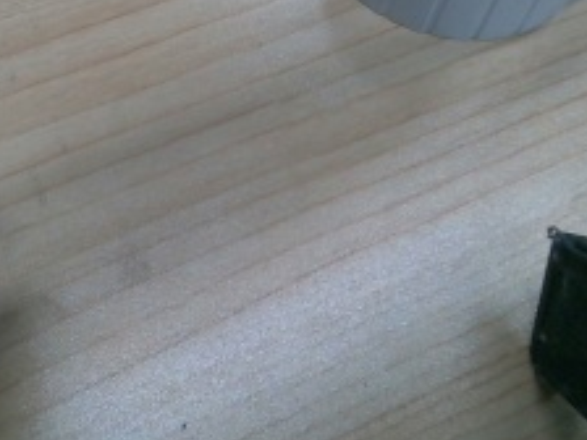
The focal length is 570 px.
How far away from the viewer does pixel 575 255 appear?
8.3 cm

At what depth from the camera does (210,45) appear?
0.416 ft

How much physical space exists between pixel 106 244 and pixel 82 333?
17mm

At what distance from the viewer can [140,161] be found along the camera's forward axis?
0.111 meters

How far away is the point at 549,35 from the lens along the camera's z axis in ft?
0.459

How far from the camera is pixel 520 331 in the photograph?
4.16 inches

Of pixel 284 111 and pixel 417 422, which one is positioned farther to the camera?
pixel 284 111

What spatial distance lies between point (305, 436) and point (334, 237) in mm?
36

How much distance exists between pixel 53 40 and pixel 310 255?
0.076m

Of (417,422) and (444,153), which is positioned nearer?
(417,422)

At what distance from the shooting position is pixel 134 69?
0.398 ft

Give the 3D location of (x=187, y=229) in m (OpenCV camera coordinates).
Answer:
(-0.020, 0.002, 0.106)

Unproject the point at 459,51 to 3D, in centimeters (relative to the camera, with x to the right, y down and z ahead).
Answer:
(3.6, -3.8, 13.4)

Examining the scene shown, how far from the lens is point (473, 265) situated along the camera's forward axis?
0.362 feet

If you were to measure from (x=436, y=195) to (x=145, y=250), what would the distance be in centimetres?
5.7

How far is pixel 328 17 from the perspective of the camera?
13.5 centimetres

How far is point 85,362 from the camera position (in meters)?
0.092

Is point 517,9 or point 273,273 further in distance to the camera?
point 517,9

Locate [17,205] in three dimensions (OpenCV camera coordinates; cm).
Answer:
(-5.3, -0.3, 10.3)

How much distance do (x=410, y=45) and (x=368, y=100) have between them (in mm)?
19
